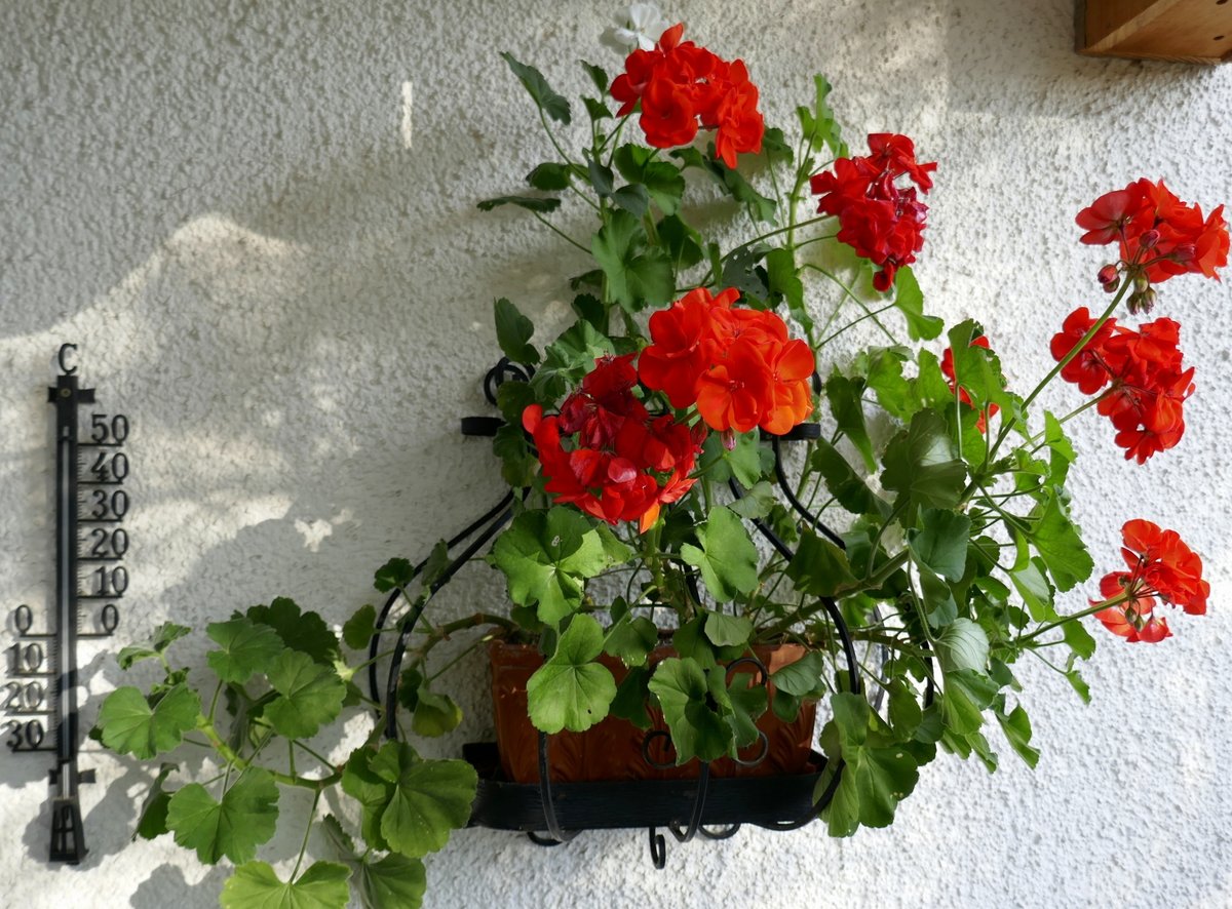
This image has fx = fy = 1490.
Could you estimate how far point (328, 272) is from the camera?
1.212 meters
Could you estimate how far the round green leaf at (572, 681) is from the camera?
1.015 meters
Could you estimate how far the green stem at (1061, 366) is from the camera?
1.080 meters
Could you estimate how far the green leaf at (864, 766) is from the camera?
1.046 meters
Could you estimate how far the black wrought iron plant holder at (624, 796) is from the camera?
1.108 meters
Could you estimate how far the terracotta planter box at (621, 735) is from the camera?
1.113 meters
